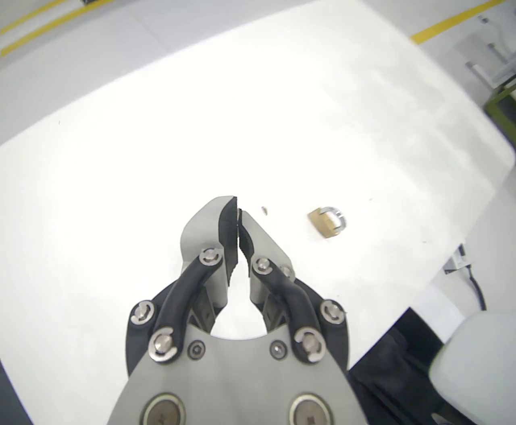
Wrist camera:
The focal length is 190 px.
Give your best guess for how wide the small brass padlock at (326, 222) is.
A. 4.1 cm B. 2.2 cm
A
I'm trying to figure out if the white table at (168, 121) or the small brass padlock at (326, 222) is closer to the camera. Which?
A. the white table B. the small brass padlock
B
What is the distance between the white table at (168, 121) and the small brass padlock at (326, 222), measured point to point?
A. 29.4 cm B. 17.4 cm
A
